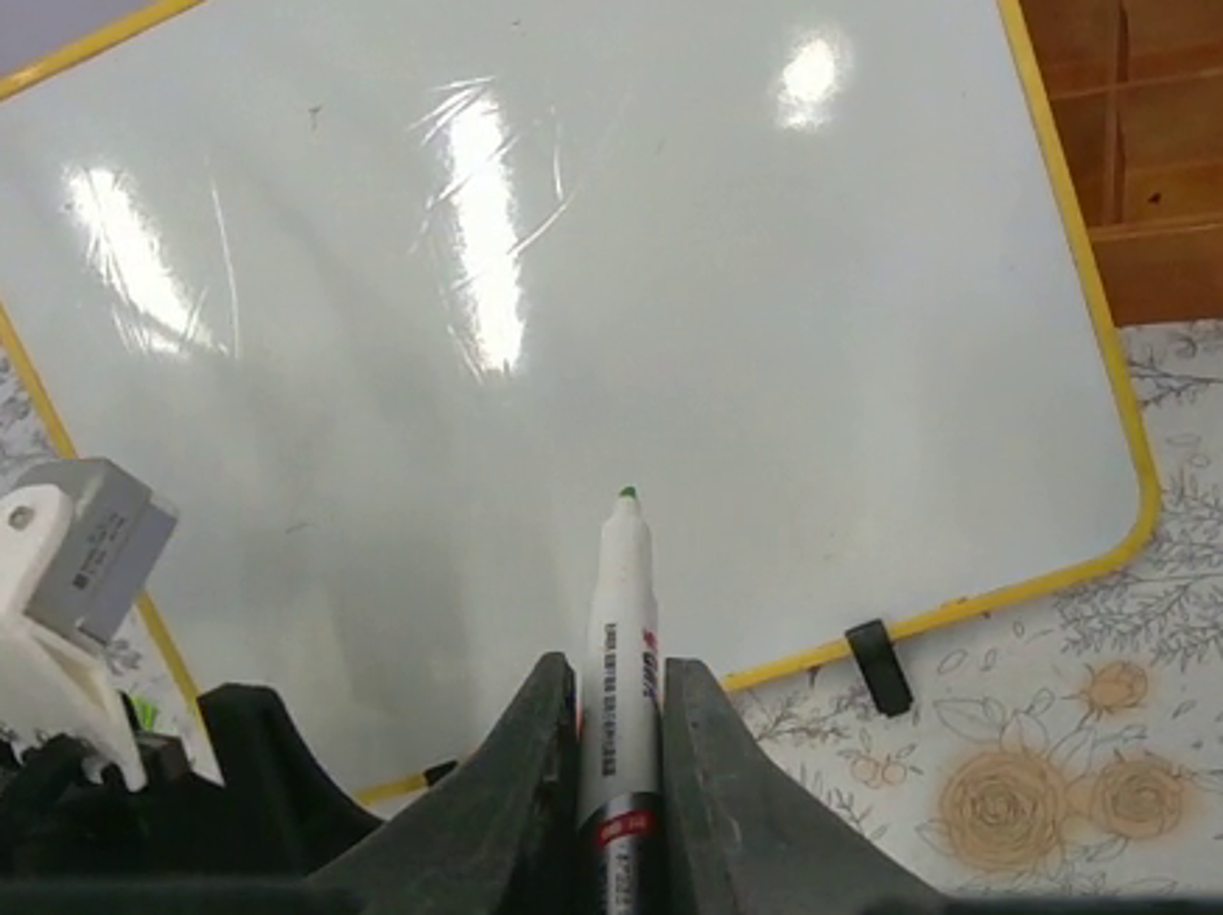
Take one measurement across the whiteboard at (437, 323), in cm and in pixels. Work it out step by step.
True size ≈ 35.2 cm
Edge pixels: (61, 438), (1054, 135)
Apparent size = √((1054 - 61)² + (438 - 135)²) = 1038 px
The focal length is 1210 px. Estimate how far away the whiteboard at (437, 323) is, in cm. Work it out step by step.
Distance from the camera = focal length × true size / apparent size = 1210 × 35.2 / 1038 = 41.0 cm
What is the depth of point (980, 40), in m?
0.353
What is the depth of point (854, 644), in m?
0.407
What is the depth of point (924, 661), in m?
0.432
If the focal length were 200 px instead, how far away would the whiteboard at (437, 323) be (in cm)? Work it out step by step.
Distance from the camera = focal length × true size / apparent size = 200 × 35.2 / 1038 = 6.8 cm
